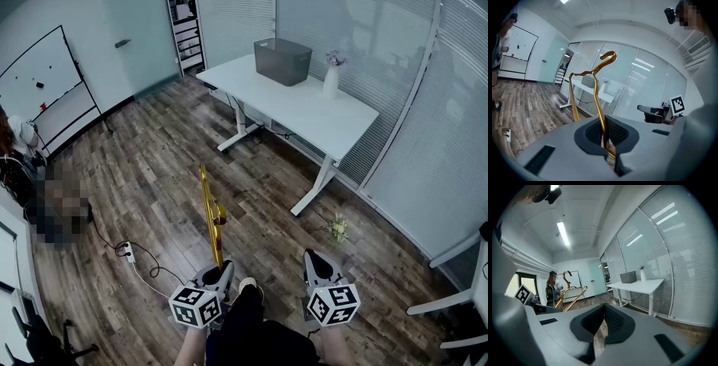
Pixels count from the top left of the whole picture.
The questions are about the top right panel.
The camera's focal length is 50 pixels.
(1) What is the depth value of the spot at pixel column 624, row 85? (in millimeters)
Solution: 1320
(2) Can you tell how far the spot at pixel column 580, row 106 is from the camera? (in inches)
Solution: 64.8
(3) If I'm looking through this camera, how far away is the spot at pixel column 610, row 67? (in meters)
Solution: 1.425
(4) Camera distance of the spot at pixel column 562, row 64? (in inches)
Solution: 87.2
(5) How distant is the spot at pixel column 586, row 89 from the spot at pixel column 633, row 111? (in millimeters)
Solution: 1248
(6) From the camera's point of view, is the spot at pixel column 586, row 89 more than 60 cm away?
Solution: Yes.
